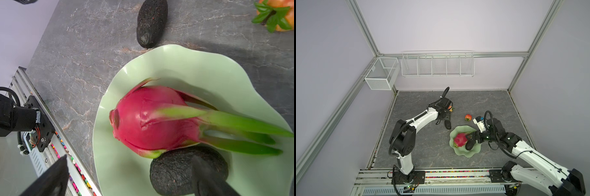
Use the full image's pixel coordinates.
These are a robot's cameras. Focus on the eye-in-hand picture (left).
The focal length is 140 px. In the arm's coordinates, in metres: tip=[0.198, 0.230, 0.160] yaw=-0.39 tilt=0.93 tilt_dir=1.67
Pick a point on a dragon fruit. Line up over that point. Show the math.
Dragon fruit: pixel (152, 124)
Going straight down, the gripper lands at: (169, 151)
Offset right in the picture ≈ -0.007 m
Offset up in the picture ≈ 0.028 m
Picture right, in the arm's axes = (cos(yaw), sin(yaw)) = (cos(-0.39), sin(-0.39)) = (0.925, -0.380)
Picture up, in the arm's axes = (-sin(yaw), cos(yaw)) = (0.380, 0.925)
Move = offset right × picture right + offset up × picture up = -0.007 × (0.925, -0.380) + 0.028 × (0.380, 0.925) = (0.004, 0.029) m
Goal = tip + move = (0.198, 0.230) + (0.004, 0.029) = (0.202, 0.259) m
Length of the move = √(0.004² + 0.029²) = 0.029 m
Lined up already (within 0.02 m)? 0.029 ≥ 0.02, so no
